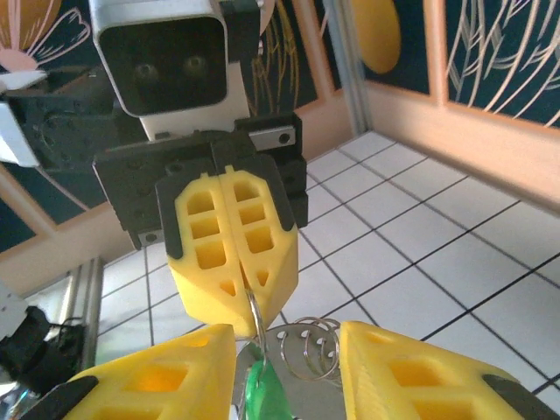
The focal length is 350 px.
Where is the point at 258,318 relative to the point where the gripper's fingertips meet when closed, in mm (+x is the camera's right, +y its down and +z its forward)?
(-9, 2, 27)

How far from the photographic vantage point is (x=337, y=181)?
0.726 meters

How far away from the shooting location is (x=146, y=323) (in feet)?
1.905

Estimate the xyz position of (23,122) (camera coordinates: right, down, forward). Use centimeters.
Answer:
(-16.9, -6.0, 22.6)

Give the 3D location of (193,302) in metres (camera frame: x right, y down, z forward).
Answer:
(-0.033, 0.034, 0.132)

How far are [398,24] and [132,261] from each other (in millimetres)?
706

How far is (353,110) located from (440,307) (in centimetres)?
57.0

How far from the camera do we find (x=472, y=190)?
1.888ft

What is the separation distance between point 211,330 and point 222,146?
0.093 metres

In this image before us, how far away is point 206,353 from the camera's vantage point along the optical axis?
0.073 metres

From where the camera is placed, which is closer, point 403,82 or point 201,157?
point 201,157

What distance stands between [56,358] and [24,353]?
0.063 metres

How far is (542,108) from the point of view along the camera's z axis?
1.493ft

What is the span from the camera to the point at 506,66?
47.4 centimetres

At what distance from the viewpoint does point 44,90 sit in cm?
23.8

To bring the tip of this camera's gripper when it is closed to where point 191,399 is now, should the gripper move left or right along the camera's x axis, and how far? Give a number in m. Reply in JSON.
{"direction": "left", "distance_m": 0.017}

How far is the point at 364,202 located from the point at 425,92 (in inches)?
9.34

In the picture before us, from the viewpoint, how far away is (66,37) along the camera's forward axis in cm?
60.3

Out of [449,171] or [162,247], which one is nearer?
[449,171]

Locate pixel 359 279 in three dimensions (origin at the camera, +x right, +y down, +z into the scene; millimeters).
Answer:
(117, 97, 509)

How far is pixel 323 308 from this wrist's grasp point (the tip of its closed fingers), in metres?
0.414

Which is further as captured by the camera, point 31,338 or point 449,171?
point 449,171

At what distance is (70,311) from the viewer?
26.49 inches

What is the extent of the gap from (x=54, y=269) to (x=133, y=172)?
0.780 metres

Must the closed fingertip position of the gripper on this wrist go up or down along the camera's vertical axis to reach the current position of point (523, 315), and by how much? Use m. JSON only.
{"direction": "down", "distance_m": 0.082}

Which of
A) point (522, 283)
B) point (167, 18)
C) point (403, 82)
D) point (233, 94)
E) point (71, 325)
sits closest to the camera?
point (167, 18)

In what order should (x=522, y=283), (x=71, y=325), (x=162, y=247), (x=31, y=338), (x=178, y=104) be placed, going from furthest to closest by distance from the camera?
(x=162, y=247), (x=71, y=325), (x=31, y=338), (x=522, y=283), (x=178, y=104)
